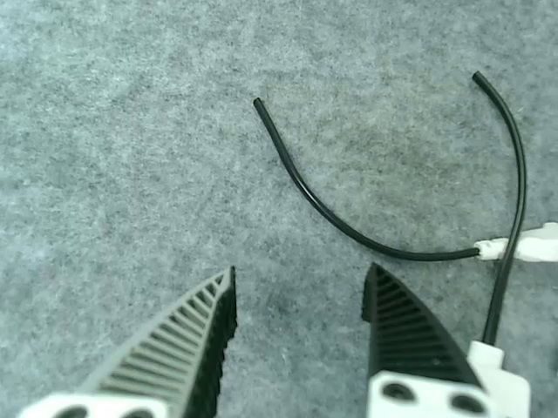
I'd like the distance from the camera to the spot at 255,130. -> Depth: 7.6 in.
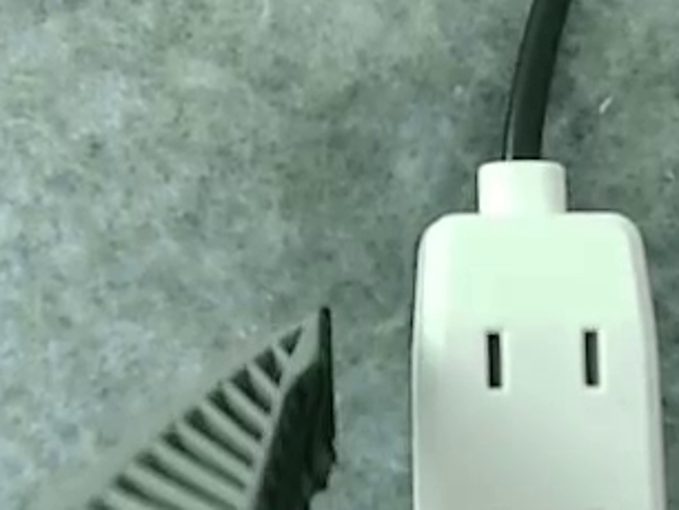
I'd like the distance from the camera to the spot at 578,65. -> Depth: 5.0 in.
